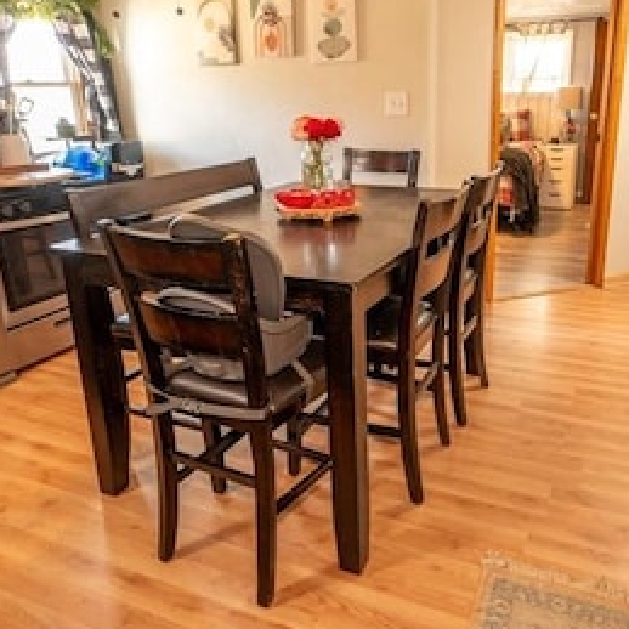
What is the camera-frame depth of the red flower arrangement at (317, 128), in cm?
223.3
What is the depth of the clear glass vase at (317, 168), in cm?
235.7
